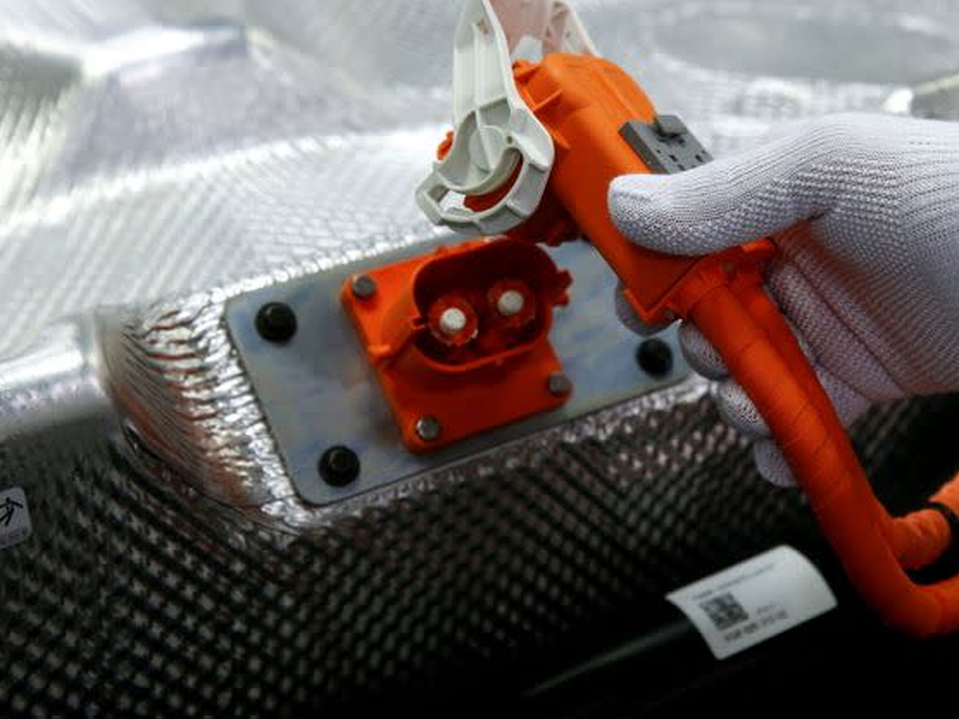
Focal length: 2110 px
the metal mounting plate at x=351, y=392–the orange connector housing at x=463, y=338 distance ... 1.9 inches.
distance between the white work glove at x=909, y=254 and the white plastic latch at x=497, y=106 ... 5.8 inches.
point x=59, y=237–point x=180, y=75 distance ... 5.0 inches.
distance between point x=744, y=311 and point x=828, y=147 ... 2.4 inches.
